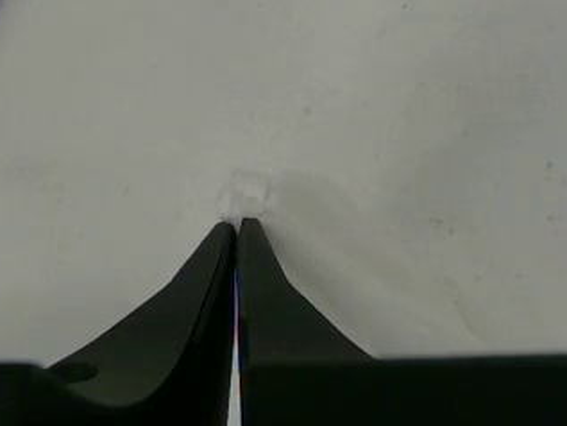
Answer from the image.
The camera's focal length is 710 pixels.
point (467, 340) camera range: 319 mm
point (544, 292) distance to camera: 303 mm
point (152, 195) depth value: 455 mm
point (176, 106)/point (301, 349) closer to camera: point (301, 349)
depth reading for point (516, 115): 322 mm
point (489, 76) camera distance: 333 mm
